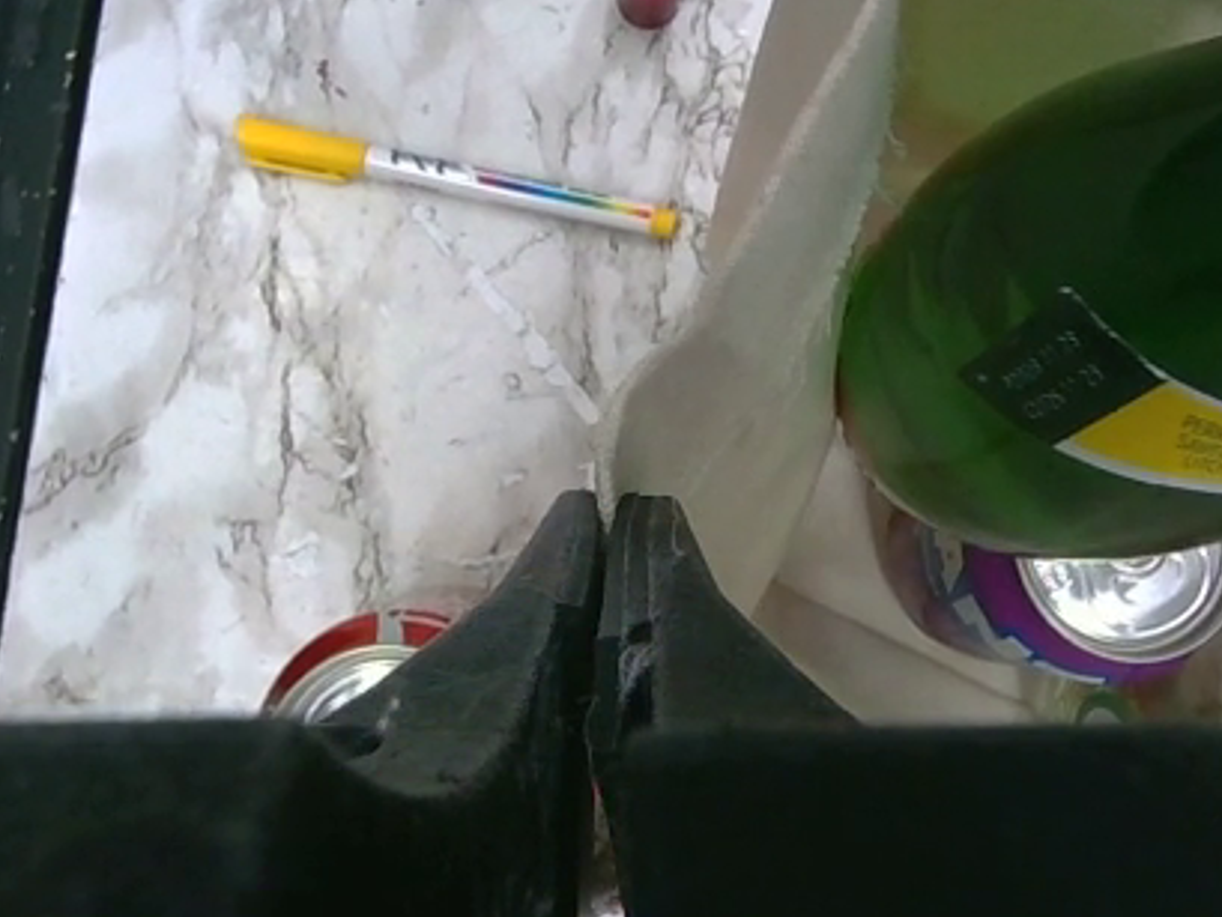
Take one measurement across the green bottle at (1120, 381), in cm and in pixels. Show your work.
Actual size: about 5.9 cm
Edges: (1023, 105), (1178, 545)
Size in the image = sqrt((1178 - 1023)^2 + (545 - 105)^2) = 467 px
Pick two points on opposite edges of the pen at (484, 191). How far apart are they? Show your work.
Actual size: about 14.1 cm
Edges: (236, 137), (674, 233)
Size in the image = sqrt((674 - 236)^2 + (233 - 137)^2) = 448 px
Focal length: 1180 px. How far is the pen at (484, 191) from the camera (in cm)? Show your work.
Depth = focal length * actual size / size in the image = 1180 * 14.1 / 448 = 37.1 cm
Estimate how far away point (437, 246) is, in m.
0.378
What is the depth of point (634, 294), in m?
0.380
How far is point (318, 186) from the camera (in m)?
0.378
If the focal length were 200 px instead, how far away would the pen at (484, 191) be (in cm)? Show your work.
Depth = focal length * actual size / size in the image = 200 * 14.1 / 448 = 6.3 cm
